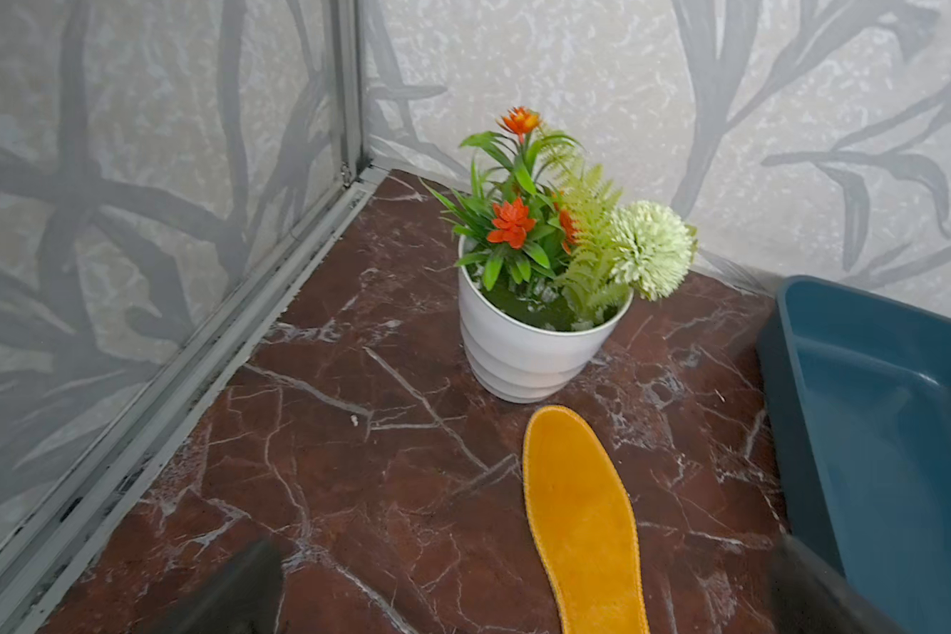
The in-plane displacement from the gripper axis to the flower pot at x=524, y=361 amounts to 0.003 m to the left and 0.099 m down.
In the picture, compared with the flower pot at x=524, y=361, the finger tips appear lower.
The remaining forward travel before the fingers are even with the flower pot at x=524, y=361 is 0.209 m.
